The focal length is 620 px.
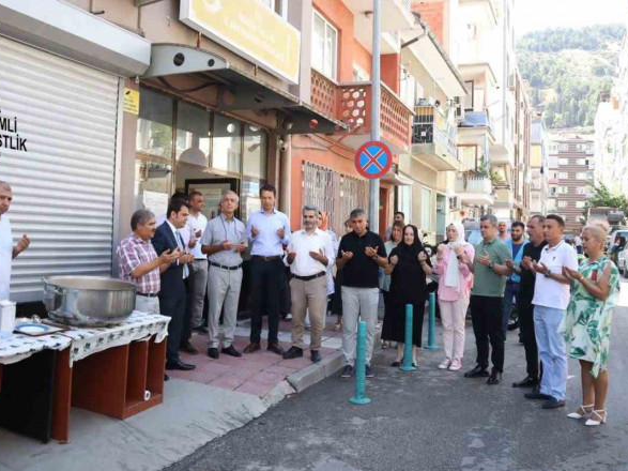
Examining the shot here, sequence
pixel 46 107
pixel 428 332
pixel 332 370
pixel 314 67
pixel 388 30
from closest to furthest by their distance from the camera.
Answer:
pixel 46 107, pixel 332 370, pixel 428 332, pixel 314 67, pixel 388 30

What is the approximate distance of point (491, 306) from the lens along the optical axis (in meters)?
7.67

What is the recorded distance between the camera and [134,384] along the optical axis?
558 cm

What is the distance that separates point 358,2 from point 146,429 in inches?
491

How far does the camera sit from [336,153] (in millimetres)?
15123

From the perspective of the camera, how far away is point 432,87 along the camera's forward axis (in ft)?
84.1

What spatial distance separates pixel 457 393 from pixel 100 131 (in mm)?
5209

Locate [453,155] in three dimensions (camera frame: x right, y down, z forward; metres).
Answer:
(5.43, -3.12, 24.75)

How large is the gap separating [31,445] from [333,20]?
12185 mm

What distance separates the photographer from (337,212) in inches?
600

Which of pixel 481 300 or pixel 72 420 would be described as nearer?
pixel 72 420

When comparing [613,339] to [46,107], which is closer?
[46,107]

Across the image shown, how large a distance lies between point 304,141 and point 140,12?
18.7 ft

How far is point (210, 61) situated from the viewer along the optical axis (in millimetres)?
7436

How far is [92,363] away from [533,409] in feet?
14.5

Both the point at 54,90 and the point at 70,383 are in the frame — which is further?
the point at 54,90

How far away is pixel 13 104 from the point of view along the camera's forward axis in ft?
20.7

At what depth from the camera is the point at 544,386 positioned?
22.4ft

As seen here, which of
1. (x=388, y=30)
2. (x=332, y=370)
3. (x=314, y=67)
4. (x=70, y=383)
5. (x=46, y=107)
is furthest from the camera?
(x=388, y=30)

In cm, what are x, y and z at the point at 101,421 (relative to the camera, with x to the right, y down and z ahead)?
(-181, 158, 523)

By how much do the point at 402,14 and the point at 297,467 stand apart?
46.4ft

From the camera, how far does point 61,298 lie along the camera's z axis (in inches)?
193

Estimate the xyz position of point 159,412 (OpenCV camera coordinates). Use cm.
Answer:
(-140, 160, 559)
